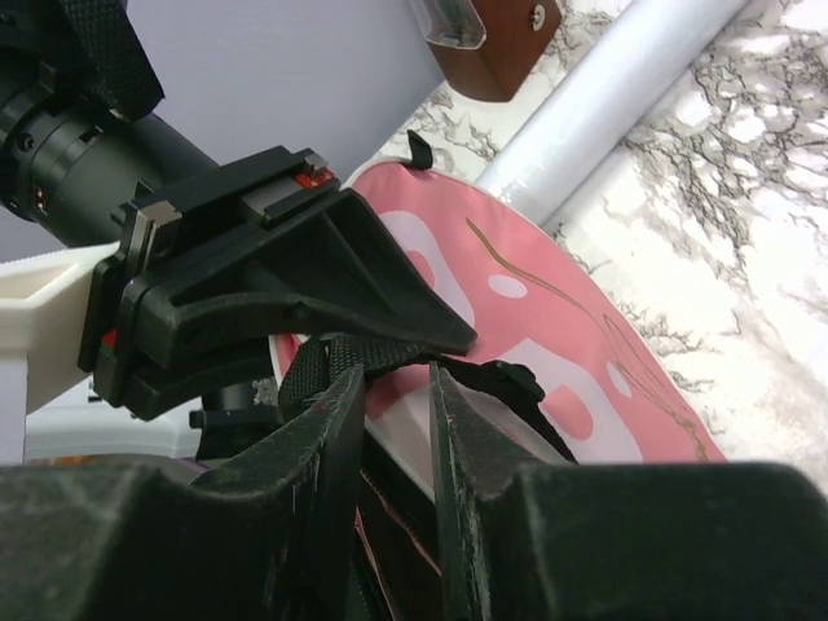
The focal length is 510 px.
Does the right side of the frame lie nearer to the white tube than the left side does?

Yes

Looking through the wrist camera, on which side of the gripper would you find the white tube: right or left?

Right

